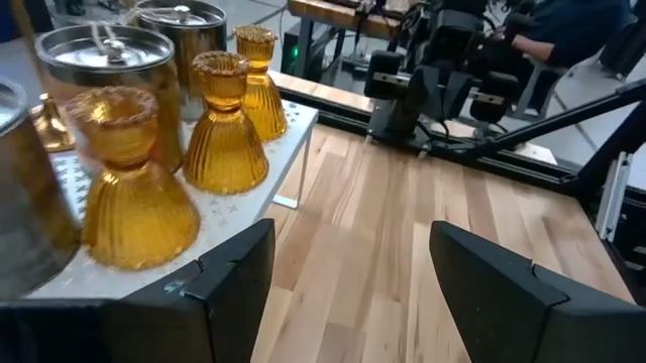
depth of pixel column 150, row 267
roughly 195 mm

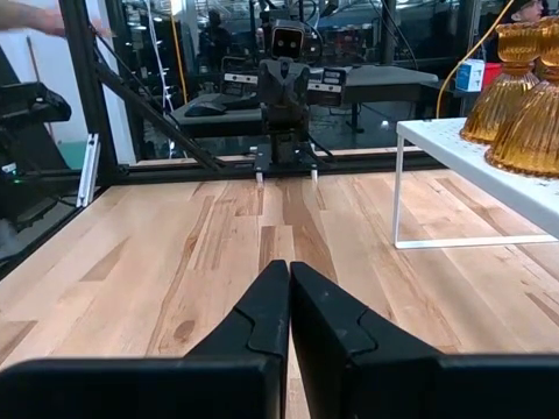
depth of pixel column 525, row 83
roughly 302 mm

